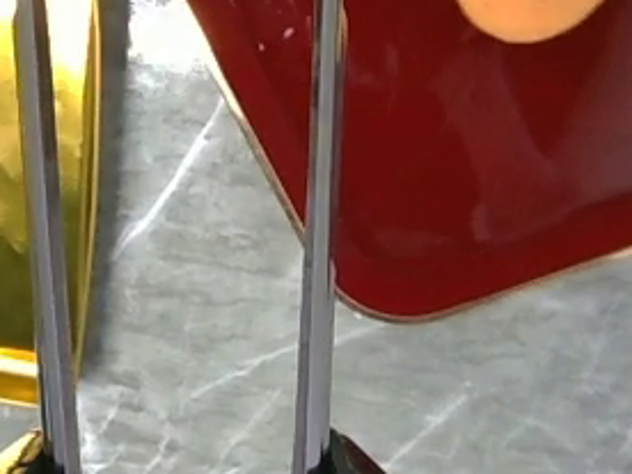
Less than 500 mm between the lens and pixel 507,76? Yes.
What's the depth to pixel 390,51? The depth is 26.9 cm.
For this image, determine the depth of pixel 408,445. About 33.2 cm.
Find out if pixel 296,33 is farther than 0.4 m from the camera No.
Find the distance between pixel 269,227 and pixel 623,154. About 10.9 cm, straight-line.
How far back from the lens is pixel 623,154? About 27.6 cm.
